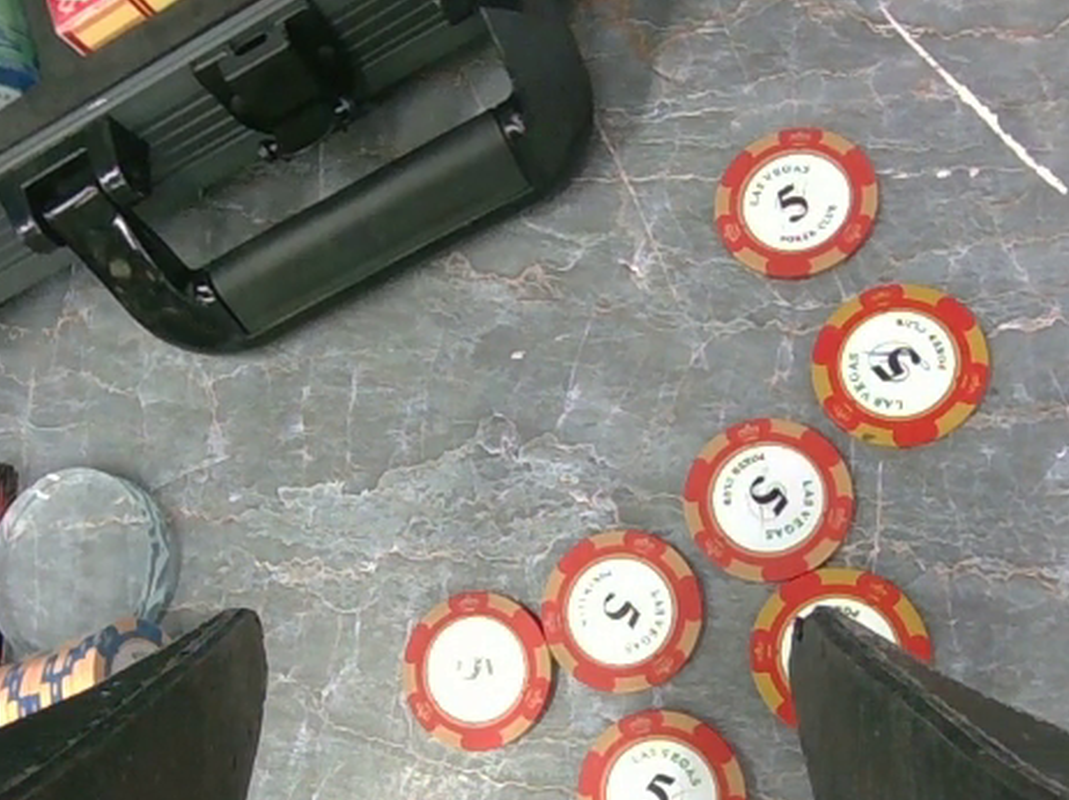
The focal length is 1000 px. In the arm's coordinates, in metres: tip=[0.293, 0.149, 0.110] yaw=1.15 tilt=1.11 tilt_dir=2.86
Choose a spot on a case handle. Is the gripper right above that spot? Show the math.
Case handle: pixel (496, 163)
Going straight down, the gripper lands at: (641, 664)
Gap right in the picture: about -0.031 m
Gap up in the picture: about 0.128 m
Picture right, in the arm's axes = (cos(yaw), sin(yaw)) = (cos(1.15), sin(1.15)) = (0.408, 0.913)
Picture up, in the arm's axes = (-sin(yaw), cos(yaw)) = (-0.913, 0.408)
Move = gap right * picture right + gap up * picture up = -0.031 * (0.408, 0.913) + 0.128 * (-0.913, 0.408) = (-0.130, 0.024) m
New position = tip + move = (0.293, 0.149) + (-0.130, 0.024) = (0.163, 0.173) m
Distance to move = sqrt((-0.130)^2 + 0.024^2) = 0.132 m
Lined up (within 0.02 m)? 0.132 >= 0.02, so no
